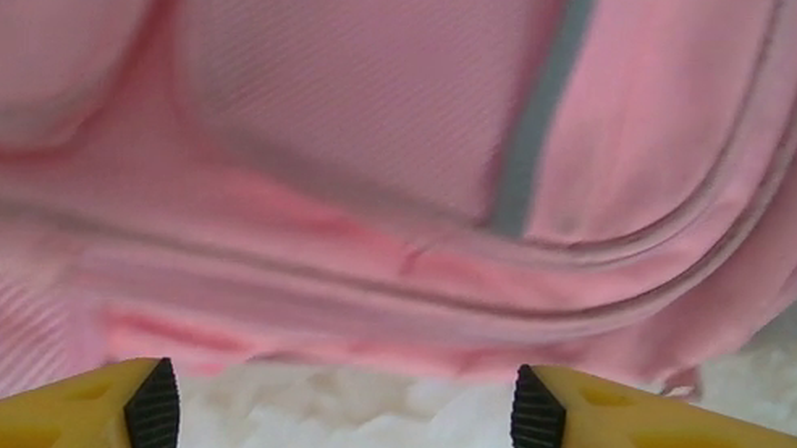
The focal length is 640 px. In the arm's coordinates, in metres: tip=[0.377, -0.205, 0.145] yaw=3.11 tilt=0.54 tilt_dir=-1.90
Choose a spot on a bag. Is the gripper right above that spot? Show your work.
Bag: at (461, 71)
Spot straight below the gripper: (302, 320)
Error right in the picture ≈ 0.037 m
Error up in the picture ≈ 0.059 m
Picture right, in the arm's axes = (cos(yaw), sin(yaw)) = (cos(3.11), sin(3.11)) = (-1.000, 0.032)
Picture up, in the arm's axes = (-sin(yaw), cos(yaw)) = (-0.032, -1.000)
Move = error right × picture right + error up × picture up = 0.037 × (-1.000, 0.032) + 0.059 × (-0.032, -1.000) = (-0.039, -0.058) m
Goal = tip + move = (0.377, -0.205) + (-0.039, -0.058) = (0.338, -0.263) m
Distance to move = √((-0.039)² + (-0.058)²) = 0.070 m
Lined up (within 0.02 m)? 0.070 ≥ 0.02, so no
